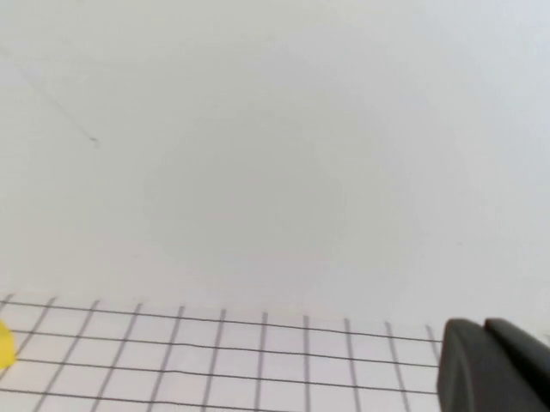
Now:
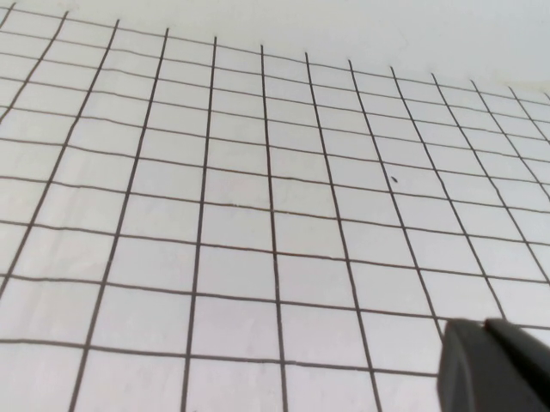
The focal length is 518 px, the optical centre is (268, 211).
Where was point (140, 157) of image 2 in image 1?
out of view
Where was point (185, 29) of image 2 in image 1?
[239, 310]
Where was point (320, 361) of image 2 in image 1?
out of view
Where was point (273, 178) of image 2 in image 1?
out of view
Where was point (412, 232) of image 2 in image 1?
out of view
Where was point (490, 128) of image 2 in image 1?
hidden
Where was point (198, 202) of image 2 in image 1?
out of view
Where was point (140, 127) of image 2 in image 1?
out of view
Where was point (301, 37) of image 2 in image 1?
[342, 308]
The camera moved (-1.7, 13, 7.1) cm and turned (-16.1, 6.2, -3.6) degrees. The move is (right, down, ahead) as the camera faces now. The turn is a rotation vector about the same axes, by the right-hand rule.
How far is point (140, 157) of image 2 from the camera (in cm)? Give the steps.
Match in image 1: out of view, so can't triangulate
Depth by eye ≈ 40.3 cm
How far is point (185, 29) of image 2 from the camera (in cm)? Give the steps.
Match in image 1: (239, 310)
Lens distortion: small
Corrected for the turn = (239, 310) rotated by (16.1, -6.2, 3.6) degrees = (181, 160)
Disparity in y = 160 − 29 = 131 px
Pixels from centre = 160 − 211 = -51 px
Depth = (focal length × move down − pixels from centre × move ahead) / disparity = (518 × 13 − (-51) × 7.1) / 131 = (6734 − (-362.1)) / 131 = 7096.1 / 131 = 54.2 cm
